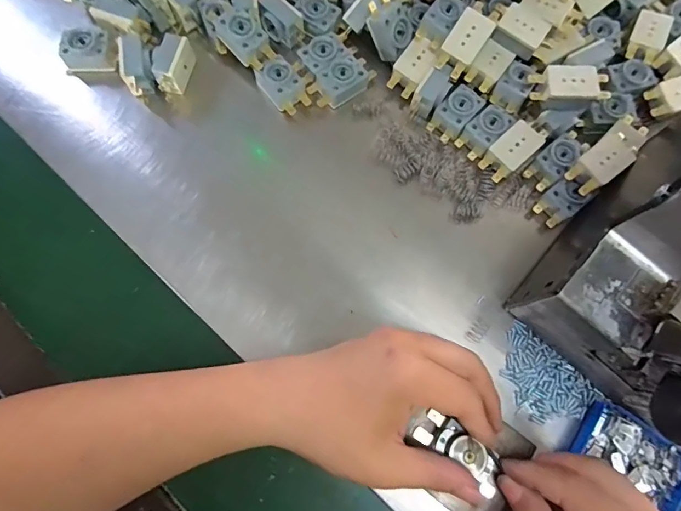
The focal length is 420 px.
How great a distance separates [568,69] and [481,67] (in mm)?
65

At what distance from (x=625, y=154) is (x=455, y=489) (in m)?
0.262

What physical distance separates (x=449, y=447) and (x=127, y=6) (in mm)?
423

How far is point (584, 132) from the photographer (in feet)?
1.154

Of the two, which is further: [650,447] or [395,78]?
[395,78]

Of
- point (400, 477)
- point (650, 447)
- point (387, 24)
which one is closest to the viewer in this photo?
point (400, 477)

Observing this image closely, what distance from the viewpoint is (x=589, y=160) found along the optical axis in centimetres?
30.9

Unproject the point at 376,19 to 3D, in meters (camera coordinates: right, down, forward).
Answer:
(0.029, -0.189, 0.339)

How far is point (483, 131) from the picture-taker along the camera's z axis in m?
0.334

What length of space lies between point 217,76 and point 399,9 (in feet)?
0.528

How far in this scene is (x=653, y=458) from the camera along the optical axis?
0.283m

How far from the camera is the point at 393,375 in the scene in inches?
9.01

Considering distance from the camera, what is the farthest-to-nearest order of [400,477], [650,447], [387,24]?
[387,24], [650,447], [400,477]

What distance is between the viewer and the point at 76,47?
346 mm

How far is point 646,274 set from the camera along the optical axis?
24.0 cm

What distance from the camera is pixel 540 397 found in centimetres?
30.0

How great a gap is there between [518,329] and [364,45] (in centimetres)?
26.8

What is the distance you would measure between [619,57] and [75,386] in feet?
1.584

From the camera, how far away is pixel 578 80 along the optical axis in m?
0.312

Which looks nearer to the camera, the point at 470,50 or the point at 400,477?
the point at 400,477

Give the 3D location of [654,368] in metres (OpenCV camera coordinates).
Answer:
(0.182, 0.065, 0.240)

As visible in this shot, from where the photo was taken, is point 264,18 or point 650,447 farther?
point 264,18

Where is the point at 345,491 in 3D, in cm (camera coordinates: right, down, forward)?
(0.4, 17.5, 31.4)
